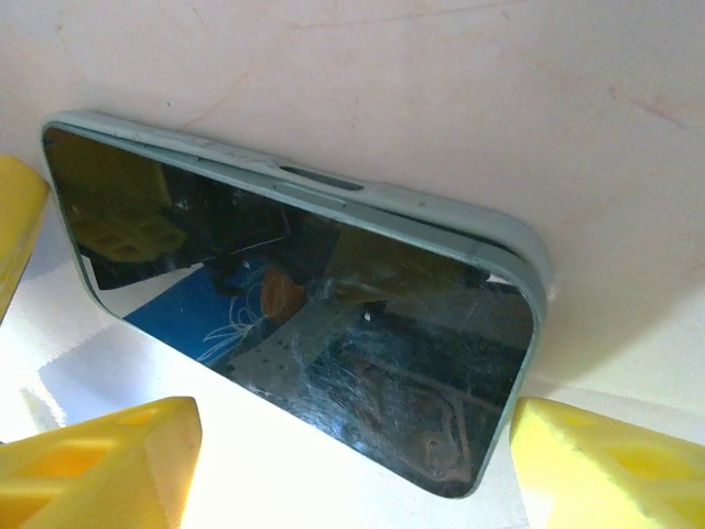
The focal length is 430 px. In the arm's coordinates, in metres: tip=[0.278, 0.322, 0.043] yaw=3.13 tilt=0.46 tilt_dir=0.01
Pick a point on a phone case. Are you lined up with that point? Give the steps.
Phone case: pixel (424, 205)
Where the gripper would land: (382, 379)
Error right in the image ≈ 0.004 m
Error up in the image ≈ 0.042 m
Image right, in the arm's axes = (cos(yaw), sin(yaw)) = (cos(3.13), sin(3.13)) = (-1.000, 0.012)
Image up, in the arm's axes = (-sin(yaw), cos(yaw)) = (-0.012, -1.000)
Move = error right × image right + error up × image up = 0.004 × (-1.000, 0.012) + 0.042 × (-0.012, -1.000) = (-0.005, -0.042) m
New position = tip + move = (0.278, 0.322) + (-0.005, -0.042) = (0.273, 0.280) m
Length of the move = √((-0.005)² + (-0.042)²) = 0.042 m
Lined up (within 0.02 m)? 0.042 ≥ 0.02, so no
